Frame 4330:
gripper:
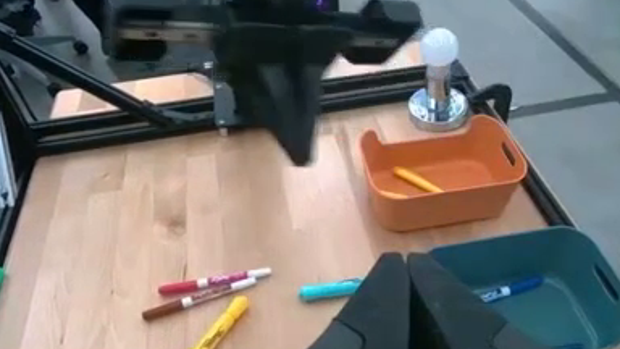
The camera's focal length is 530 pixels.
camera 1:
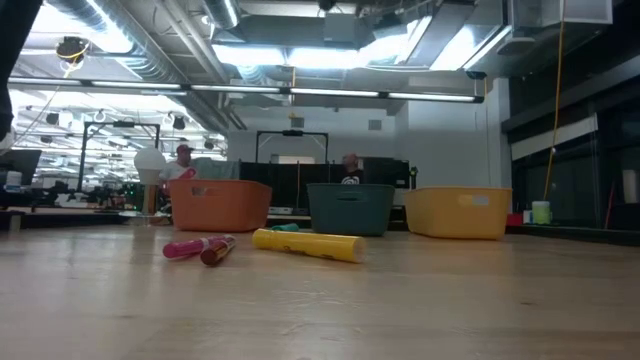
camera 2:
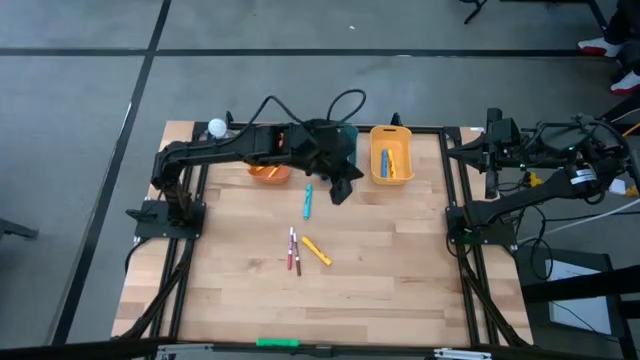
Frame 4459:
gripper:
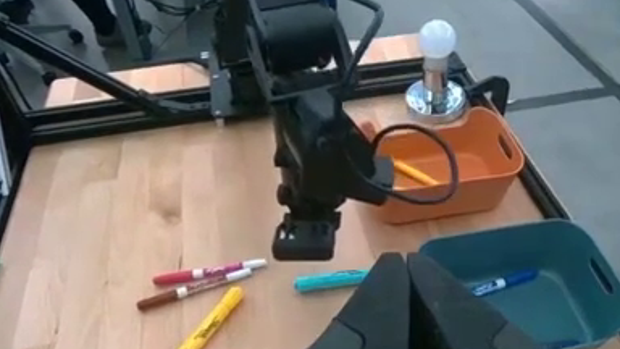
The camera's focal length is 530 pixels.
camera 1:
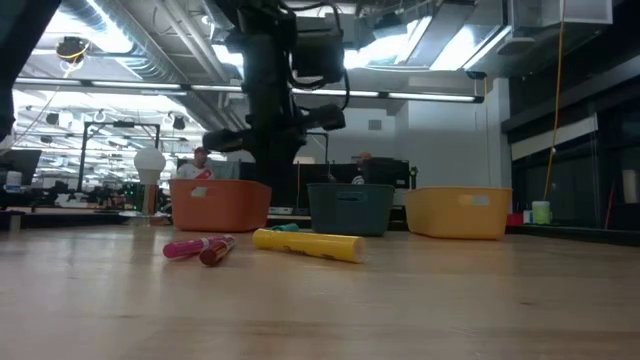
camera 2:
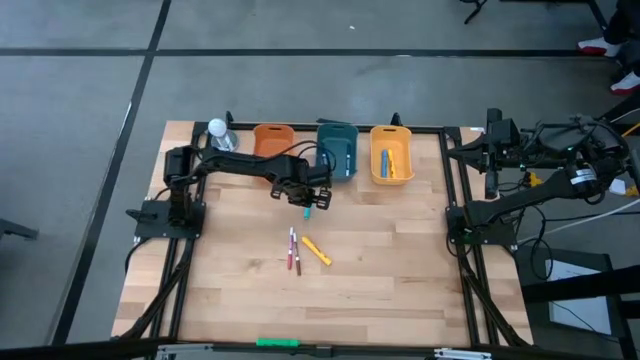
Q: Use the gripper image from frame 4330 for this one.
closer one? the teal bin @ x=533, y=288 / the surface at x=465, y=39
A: The teal bin @ x=533, y=288.
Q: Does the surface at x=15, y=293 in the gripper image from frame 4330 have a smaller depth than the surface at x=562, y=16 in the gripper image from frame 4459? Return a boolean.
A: True
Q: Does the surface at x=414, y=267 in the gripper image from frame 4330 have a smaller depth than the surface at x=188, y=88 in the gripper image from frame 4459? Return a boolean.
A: True
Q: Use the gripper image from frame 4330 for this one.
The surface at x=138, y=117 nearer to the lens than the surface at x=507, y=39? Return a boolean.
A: True
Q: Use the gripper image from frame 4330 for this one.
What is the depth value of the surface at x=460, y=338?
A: 67 millimeters.
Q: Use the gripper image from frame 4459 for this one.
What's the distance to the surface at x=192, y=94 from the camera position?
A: 895 millimeters.
